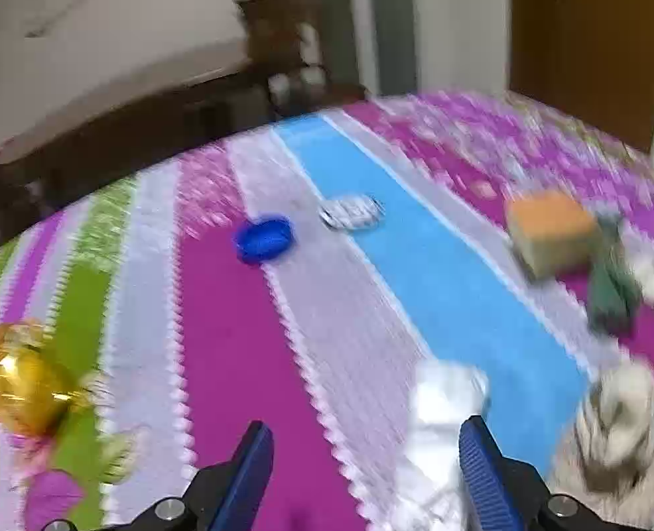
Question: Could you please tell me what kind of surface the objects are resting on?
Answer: A table covered with a colourful cloth

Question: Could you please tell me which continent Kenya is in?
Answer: Africa

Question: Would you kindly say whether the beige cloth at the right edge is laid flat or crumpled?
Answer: Crumpled

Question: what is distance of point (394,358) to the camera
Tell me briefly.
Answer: Around 7.7 inches.

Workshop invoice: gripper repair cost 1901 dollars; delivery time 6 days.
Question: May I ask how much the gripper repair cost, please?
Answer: 1901 dollars

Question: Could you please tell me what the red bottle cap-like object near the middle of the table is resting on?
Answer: The small round cap-like object there is actually blue, and it is resting on the striped cloth.

